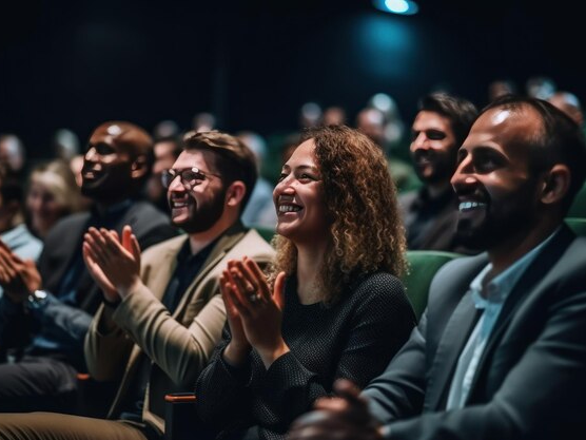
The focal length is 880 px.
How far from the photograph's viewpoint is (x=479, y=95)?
8248mm

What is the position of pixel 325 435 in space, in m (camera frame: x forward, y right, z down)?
(1.23, 0.05, 0.30)

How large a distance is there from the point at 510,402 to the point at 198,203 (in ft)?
4.39

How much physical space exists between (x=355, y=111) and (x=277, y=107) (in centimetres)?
80

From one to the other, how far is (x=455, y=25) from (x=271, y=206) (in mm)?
4279

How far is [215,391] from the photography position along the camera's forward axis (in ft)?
6.15

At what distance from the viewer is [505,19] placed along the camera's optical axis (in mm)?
7840

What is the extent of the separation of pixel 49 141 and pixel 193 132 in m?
5.83

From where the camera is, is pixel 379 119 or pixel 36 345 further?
pixel 379 119

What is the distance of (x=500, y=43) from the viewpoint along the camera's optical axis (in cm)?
802

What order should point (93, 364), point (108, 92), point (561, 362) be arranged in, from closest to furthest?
point (561, 362)
point (93, 364)
point (108, 92)

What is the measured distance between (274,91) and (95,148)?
598 cm

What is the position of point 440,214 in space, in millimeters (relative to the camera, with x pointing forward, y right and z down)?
(3157, 529, -19)

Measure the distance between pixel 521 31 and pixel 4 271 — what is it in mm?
5934

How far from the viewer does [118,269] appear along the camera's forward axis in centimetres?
223

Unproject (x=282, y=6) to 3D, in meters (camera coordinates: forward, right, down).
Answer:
(8.57, -0.10, -2.08)

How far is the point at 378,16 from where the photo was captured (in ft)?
29.5

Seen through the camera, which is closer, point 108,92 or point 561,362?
point 561,362

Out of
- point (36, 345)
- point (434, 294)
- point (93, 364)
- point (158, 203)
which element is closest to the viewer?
point (434, 294)

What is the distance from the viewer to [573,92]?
7.36 meters

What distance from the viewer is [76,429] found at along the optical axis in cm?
210

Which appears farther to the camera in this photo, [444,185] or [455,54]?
[455,54]

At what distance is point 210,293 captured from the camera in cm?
232
